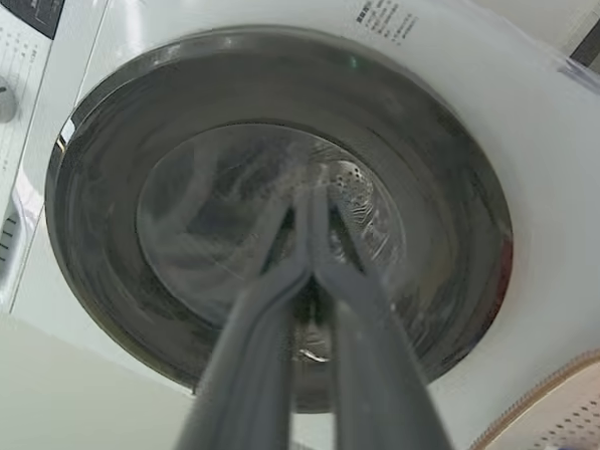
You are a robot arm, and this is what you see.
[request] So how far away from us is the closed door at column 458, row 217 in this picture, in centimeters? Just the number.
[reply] 46.8
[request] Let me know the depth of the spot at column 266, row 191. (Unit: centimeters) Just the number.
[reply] 54.1
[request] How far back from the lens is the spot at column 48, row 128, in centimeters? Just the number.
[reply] 50.7
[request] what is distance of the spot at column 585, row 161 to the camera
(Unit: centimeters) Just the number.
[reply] 46.3
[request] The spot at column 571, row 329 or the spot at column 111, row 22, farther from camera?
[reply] spot at column 571, row 329
